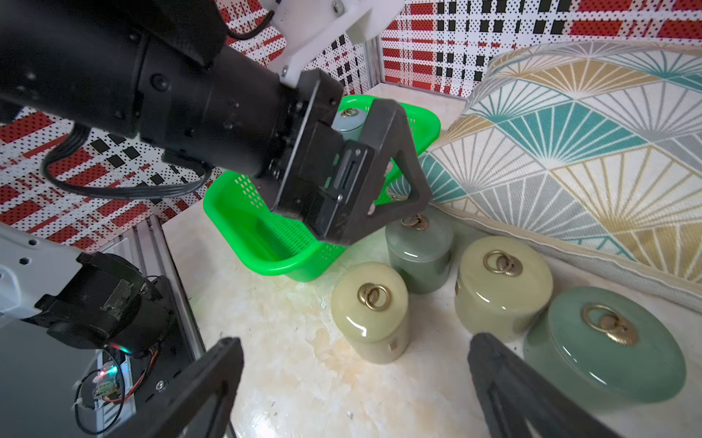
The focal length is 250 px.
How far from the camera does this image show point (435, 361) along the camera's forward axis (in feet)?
0.919

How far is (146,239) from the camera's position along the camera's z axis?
0.509 meters

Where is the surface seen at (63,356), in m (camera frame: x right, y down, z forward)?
(-0.434, 0.199, 0.368)

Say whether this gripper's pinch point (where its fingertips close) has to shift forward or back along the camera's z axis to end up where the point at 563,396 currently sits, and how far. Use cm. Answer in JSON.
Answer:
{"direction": "back", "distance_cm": 3.4}

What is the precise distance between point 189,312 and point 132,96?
388mm

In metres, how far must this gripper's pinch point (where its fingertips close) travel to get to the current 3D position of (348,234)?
0.049

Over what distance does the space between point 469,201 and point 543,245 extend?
8.4cm

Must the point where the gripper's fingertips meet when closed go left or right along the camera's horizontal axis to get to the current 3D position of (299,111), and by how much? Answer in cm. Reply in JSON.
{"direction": "left", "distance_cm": 2.6}

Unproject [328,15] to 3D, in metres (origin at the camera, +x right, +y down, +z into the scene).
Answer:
(-0.013, -0.105, 0.138)

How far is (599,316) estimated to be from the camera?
0.642 feet

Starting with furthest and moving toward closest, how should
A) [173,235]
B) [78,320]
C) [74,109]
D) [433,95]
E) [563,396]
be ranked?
[433,95]
[173,235]
[78,320]
[74,109]
[563,396]

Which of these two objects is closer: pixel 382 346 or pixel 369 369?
pixel 382 346

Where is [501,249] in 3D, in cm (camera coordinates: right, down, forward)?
(15.2, 3.2, 24.8)

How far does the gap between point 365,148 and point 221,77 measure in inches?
2.75

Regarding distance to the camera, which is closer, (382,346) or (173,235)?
(382,346)

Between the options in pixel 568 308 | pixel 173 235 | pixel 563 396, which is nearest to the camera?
pixel 563 396

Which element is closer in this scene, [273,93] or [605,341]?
[273,93]

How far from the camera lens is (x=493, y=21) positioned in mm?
522

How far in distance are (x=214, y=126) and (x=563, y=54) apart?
1.372ft

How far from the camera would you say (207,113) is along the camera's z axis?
10.8cm

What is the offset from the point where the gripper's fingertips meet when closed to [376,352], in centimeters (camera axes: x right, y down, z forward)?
(2.5, 8.0, 15.4)

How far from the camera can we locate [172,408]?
0.064 metres

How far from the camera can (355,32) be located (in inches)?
5.75

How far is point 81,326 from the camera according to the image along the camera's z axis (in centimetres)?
25.9

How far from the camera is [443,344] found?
0.289 metres

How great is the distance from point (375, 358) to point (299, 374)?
0.334 feet

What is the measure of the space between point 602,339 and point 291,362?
12.08 inches
